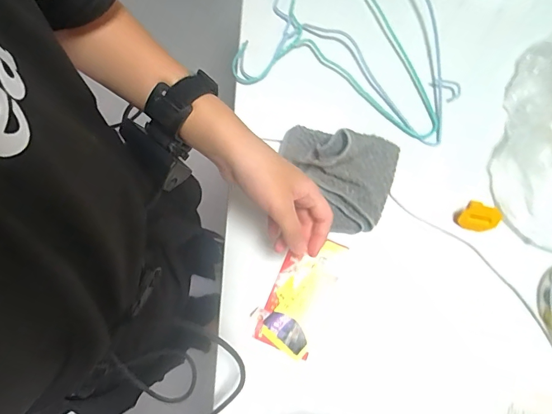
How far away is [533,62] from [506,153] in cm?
12.8

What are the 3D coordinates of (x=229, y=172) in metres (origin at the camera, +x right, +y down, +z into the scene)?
(-0.039, -0.029, 0.336)

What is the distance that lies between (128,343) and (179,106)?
0.225 metres

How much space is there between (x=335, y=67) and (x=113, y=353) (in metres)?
0.426

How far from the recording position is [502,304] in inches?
18.23

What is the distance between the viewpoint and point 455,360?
1.497 ft

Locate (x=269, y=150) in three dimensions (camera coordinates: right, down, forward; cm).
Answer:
(-0.5, -4.7, 33.6)

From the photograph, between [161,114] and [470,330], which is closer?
[161,114]

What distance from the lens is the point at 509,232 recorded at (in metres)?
0.492

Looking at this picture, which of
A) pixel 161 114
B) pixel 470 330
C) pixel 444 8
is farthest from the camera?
pixel 444 8

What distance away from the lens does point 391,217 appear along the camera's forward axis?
1.614ft

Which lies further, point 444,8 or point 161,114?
point 444,8

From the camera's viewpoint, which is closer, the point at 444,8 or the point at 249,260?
the point at 249,260

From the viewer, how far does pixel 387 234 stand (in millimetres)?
487

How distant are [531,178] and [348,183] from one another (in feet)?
0.731

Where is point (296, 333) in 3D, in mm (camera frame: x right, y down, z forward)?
(23, 143, 455)

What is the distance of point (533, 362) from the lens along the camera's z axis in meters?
0.457

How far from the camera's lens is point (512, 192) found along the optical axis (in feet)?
1.616

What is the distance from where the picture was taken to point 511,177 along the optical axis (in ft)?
1.635

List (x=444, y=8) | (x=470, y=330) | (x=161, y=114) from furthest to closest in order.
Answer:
1. (x=444, y=8)
2. (x=470, y=330)
3. (x=161, y=114)

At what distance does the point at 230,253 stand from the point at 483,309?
30.2cm

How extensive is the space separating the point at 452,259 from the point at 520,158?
149 mm

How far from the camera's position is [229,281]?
0.476 metres
